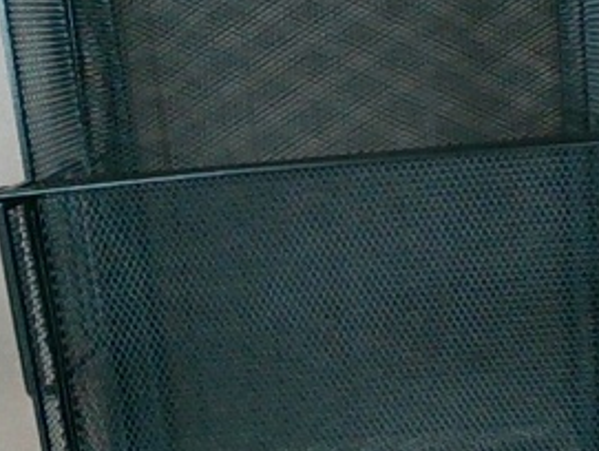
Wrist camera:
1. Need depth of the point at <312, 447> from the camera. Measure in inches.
19.6 inches
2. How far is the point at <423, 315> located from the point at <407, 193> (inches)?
2.7 inches
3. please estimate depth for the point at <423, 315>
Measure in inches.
18.8 inches
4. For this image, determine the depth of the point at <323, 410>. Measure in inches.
19.4 inches
